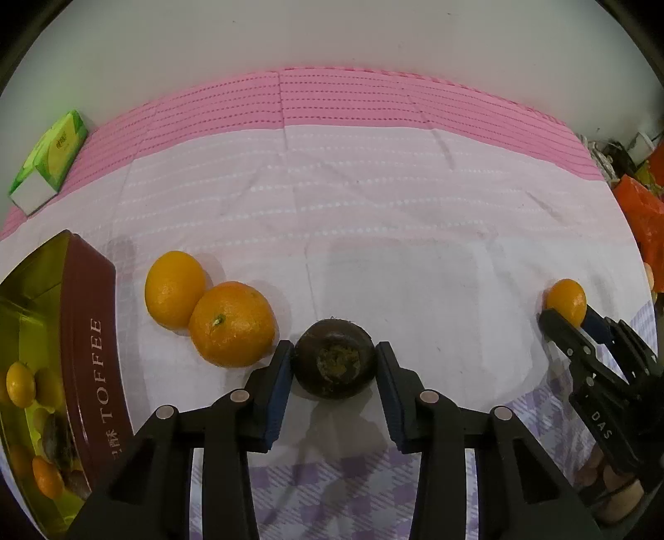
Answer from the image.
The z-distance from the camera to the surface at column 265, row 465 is 10 cm.
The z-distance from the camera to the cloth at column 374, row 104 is 21 cm.
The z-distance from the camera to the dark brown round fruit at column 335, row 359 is 10 cm.
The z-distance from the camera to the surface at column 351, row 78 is 23 cm.
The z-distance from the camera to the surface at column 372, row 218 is 16 cm.
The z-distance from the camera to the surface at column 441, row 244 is 15 cm.
